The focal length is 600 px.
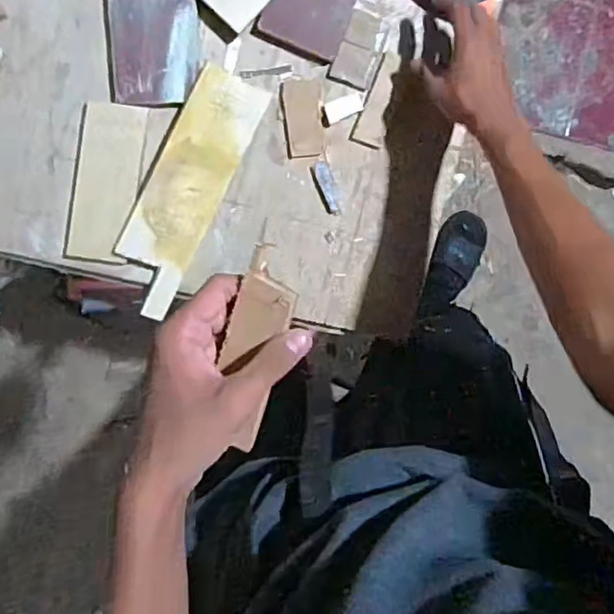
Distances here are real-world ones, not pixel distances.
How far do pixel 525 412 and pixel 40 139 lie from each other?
0.593 m

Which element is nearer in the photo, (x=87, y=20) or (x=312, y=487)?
(x=312, y=487)

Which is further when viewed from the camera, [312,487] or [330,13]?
[330,13]

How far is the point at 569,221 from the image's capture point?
0.427 meters

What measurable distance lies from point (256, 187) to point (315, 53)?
0.552 ft

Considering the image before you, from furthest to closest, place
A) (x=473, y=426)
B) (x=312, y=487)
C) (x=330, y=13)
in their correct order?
(x=330, y=13), (x=473, y=426), (x=312, y=487)

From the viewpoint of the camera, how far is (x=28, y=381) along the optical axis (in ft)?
4.954

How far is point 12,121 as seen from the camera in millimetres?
665

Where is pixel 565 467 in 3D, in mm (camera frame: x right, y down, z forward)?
(227, 136, 527)

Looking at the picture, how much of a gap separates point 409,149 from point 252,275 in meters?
0.364

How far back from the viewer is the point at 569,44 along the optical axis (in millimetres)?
1202

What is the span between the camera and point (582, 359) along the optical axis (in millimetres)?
404

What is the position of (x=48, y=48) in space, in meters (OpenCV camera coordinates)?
(-0.283, -0.287, 0.650)

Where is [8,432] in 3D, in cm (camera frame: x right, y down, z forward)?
(-71.4, 28.5, 160.0)

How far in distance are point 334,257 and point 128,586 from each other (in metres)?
0.425

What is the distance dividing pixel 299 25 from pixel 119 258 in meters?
0.330

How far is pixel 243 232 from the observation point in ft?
2.313

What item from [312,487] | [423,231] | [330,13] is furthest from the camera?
[423,231]

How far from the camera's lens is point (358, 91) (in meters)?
0.662

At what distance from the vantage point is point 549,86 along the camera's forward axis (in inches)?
48.16

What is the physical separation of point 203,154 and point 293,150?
10.3cm

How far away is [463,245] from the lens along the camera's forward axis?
1.351 meters

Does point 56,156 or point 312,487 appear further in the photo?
point 56,156
